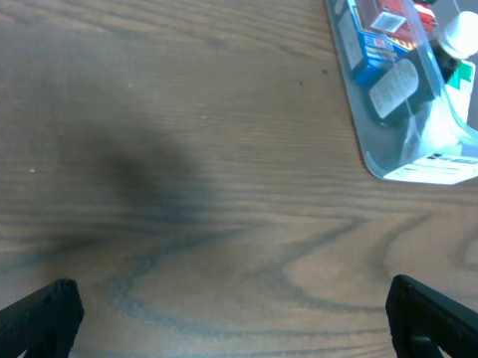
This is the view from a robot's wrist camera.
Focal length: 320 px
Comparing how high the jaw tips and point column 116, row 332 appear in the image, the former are higher.
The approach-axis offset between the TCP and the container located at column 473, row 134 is 14cm.
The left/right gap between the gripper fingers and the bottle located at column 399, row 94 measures 15cm to the right.
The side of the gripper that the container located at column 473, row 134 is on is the right.
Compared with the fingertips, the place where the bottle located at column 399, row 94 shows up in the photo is higher.
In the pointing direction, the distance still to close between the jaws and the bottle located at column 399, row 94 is 22cm.
